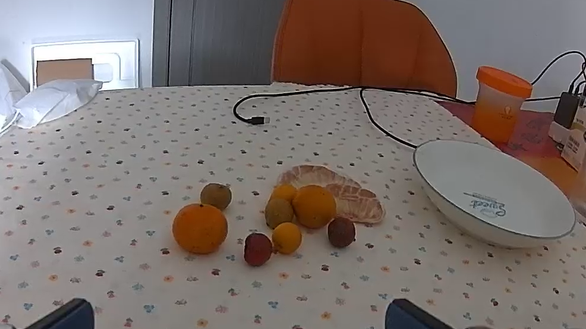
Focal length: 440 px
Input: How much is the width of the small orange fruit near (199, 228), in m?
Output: approx. 0.043 meters
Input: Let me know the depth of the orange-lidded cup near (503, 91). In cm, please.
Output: approx. 60.4 centimeters
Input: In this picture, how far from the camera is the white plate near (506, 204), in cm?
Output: approx. 45.5 centimeters
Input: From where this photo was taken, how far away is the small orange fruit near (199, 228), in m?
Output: approx. 0.339 meters
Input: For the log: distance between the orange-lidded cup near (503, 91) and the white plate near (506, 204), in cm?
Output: approx. 25.5 centimeters
